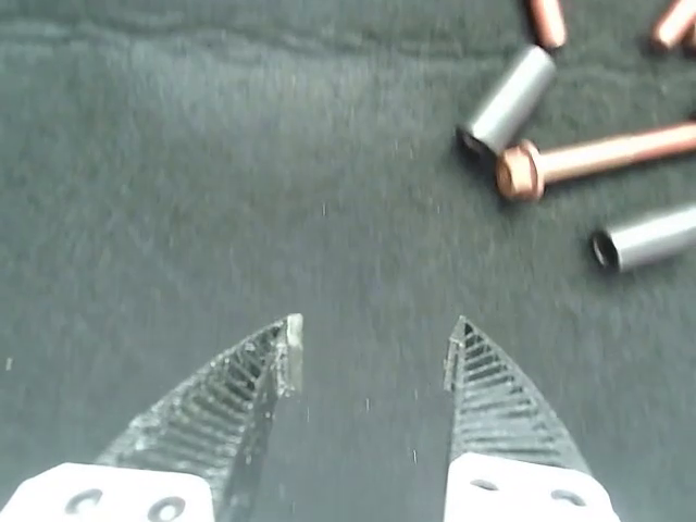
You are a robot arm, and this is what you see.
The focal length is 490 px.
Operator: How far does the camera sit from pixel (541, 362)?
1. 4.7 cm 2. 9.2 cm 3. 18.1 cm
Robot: 3
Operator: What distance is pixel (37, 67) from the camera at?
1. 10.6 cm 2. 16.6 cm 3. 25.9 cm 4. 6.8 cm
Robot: 2
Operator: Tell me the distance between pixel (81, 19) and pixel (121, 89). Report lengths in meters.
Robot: 0.026 m.
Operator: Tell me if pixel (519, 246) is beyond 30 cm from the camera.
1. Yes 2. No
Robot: 2
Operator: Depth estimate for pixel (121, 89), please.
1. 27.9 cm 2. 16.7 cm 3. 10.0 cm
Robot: 2
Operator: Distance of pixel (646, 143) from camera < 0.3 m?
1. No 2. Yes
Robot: 2
